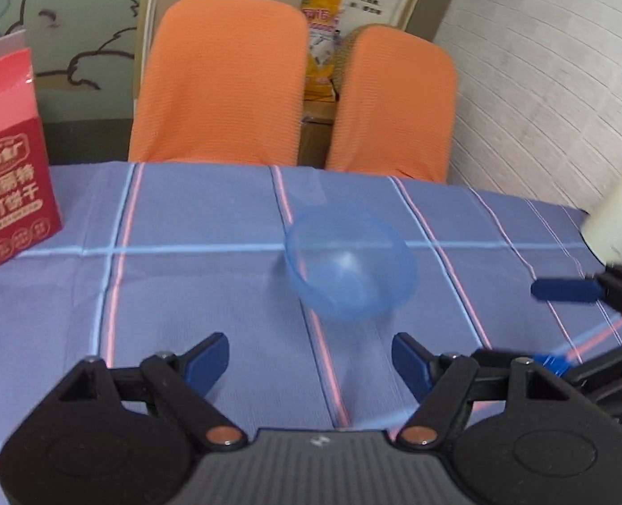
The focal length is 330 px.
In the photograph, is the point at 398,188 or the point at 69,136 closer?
the point at 398,188

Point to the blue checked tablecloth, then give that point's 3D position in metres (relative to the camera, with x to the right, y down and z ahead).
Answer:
(206, 300), at (-0.075, 0.034, 0.229)

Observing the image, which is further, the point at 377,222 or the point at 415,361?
the point at 377,222

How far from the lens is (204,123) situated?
674 millimetres

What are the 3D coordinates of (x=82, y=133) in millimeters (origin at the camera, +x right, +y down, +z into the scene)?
(-951, -492, 1075)

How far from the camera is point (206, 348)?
0.116 meters

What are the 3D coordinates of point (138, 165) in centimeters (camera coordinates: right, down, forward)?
(-18.2, -9.2, 30.8)

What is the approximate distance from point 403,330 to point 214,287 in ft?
0.497

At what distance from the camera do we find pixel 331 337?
23.5 centimetres

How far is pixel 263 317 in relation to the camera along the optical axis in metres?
0.233

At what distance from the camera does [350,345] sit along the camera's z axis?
9.26 inches

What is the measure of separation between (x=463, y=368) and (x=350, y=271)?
0.654ft

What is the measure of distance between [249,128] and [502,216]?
1.789ft

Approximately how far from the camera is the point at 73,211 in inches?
9.61

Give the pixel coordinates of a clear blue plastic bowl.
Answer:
(351, 264)

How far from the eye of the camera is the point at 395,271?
10.77 inches

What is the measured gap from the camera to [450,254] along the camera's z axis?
1.113 ft

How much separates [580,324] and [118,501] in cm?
48.5
